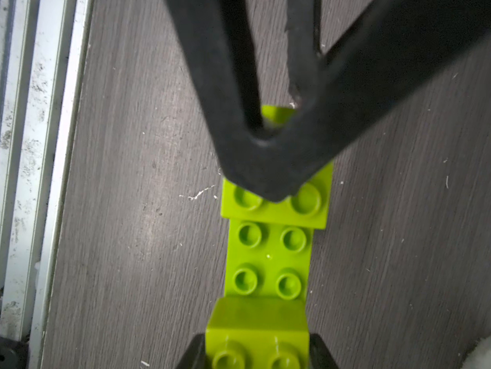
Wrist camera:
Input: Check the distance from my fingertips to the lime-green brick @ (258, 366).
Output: 1.6 centimeters.
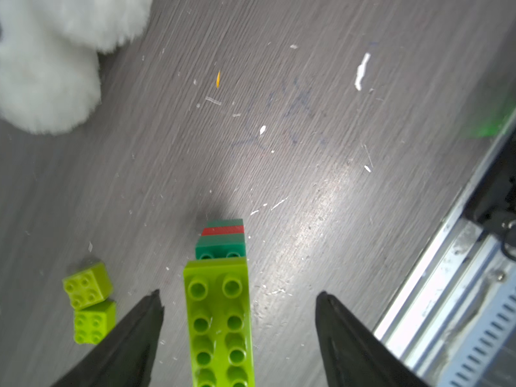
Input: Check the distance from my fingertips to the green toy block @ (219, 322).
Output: 1.6 centimeters.
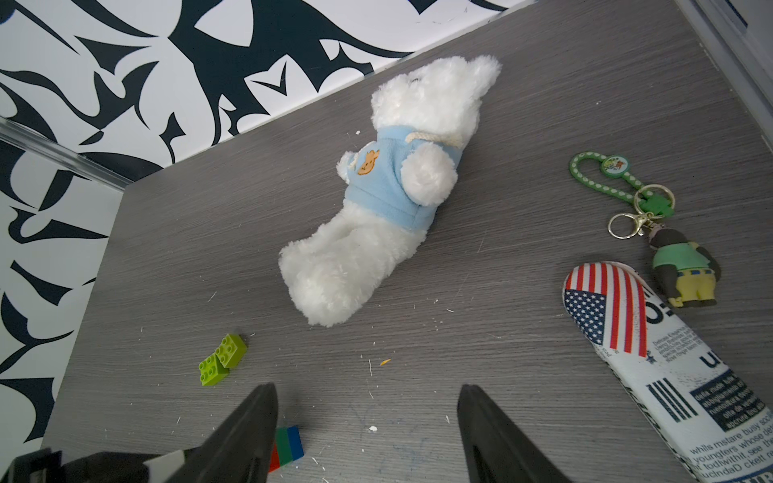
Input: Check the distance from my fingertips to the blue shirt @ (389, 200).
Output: 19.8 centimeters.
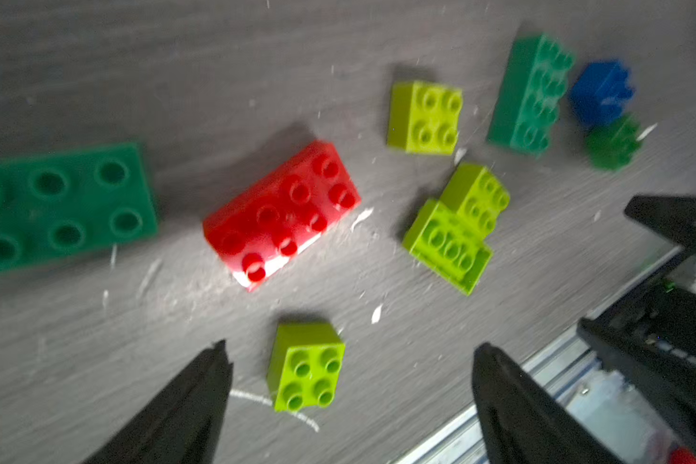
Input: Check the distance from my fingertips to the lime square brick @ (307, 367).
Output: 7.0 centimeters.
